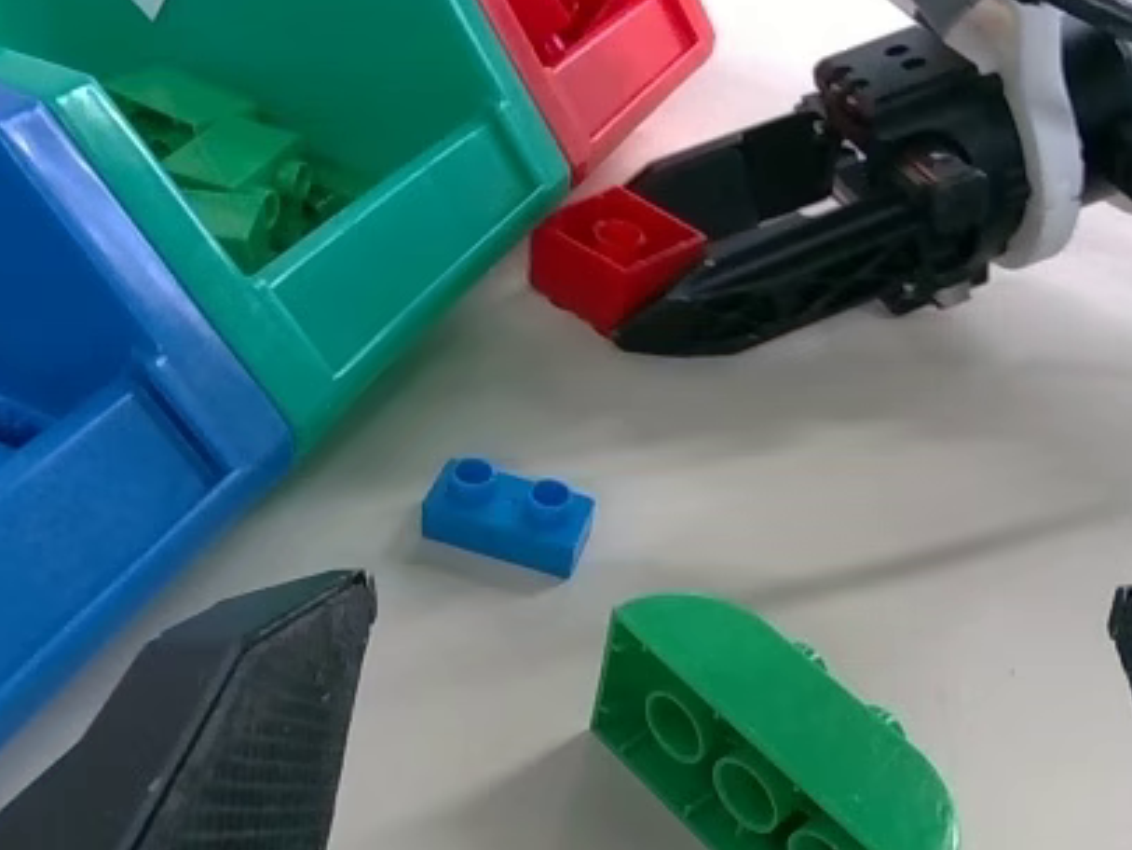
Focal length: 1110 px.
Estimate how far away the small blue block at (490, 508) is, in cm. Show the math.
True size ≈ 3.0 cm
Opposite edges: (432, 492), (585, 536)
Size in pixels = √((585 − 432)² + (536 − 492)²) = 159 px
Depth = focal length × true size ÷ size in pixels = 1110 × 3.0 ÷ 159 = 20.9 cm
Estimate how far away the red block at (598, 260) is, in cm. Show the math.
True size ≈ 3.3 cm
Opposite edges: (552, 299), (660, 210)
Size in pixels = √((660 − 552)² + (299 − 210)²) = 140 px
Depth = focal length × true size ÷ size in pixels = 1110 × 3.3 ÷ 140 = 26.2 cm
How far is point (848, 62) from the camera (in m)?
0.268
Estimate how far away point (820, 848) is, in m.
0.152
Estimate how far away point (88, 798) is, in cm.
6.3
